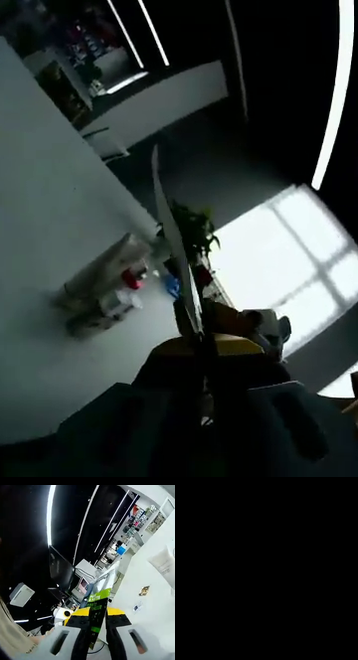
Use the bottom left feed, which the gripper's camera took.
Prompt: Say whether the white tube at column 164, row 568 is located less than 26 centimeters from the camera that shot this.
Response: yes

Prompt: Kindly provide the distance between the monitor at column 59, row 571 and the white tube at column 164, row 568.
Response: 80.0 centimeters

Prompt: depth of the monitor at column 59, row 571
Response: 77.0 centimeters

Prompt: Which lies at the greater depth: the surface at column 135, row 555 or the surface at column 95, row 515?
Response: the surface at column 95, row 515

